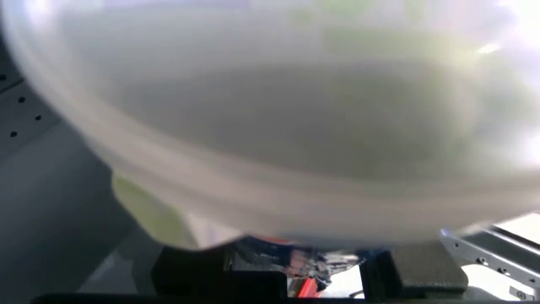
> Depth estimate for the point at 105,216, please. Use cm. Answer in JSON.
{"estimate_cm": 22.4}
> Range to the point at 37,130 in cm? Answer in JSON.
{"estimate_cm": 25.8}
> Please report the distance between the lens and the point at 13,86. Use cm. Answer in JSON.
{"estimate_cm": 22.7}
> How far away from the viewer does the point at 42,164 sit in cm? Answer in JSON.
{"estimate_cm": 24.3}
